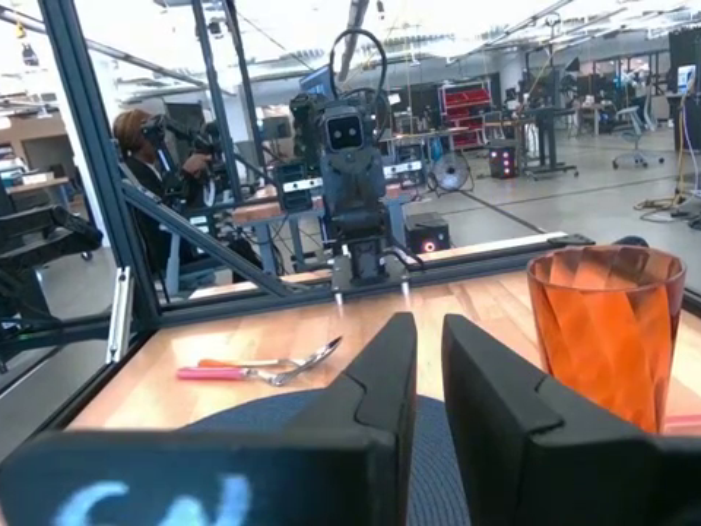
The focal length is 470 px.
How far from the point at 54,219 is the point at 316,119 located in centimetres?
53.7

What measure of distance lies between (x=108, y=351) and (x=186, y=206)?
1.388 m

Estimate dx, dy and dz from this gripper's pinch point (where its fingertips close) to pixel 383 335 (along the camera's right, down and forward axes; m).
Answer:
(-0.012, -0.004, -0.016)

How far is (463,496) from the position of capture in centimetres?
33.3

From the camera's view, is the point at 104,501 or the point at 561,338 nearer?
the point at 104,501

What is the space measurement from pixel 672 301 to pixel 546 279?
7.0 cm

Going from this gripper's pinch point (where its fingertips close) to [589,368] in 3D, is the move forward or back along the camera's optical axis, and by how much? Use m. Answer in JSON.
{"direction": "forward", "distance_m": 0.153}

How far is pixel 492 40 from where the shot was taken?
4.413 m

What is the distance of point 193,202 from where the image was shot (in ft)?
6.622

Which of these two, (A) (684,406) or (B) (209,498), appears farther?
(A) (684,406)

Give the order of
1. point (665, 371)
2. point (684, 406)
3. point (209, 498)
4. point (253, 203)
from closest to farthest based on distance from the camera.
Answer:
point (209, 498)
point (665, 371)
point (684, 406)
point (253, 203)

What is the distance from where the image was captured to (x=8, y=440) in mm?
506

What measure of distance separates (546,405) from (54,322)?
0.911 meters

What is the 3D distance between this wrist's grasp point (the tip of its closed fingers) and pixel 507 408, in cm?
4.2

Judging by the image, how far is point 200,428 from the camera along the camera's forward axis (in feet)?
1.576

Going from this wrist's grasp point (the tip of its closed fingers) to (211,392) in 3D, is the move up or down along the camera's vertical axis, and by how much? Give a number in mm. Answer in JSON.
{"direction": "down", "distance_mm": 128}

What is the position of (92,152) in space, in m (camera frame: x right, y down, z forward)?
(-0.353, -0.152, 0.677)

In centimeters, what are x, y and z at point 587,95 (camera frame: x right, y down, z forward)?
(233.9, -164.9, 449.0)

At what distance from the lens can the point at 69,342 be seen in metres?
0.794

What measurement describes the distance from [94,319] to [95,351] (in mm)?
74

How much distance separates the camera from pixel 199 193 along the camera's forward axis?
2.029 metres

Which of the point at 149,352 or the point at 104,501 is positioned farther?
the point at 149,352

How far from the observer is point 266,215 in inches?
75.18

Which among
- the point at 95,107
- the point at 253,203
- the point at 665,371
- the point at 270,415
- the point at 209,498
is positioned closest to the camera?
the point at 209,498

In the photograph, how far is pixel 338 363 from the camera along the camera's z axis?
566 mm

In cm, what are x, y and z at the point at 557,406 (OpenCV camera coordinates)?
(2.8, 2.0, 6.3)

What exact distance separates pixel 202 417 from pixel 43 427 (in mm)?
171
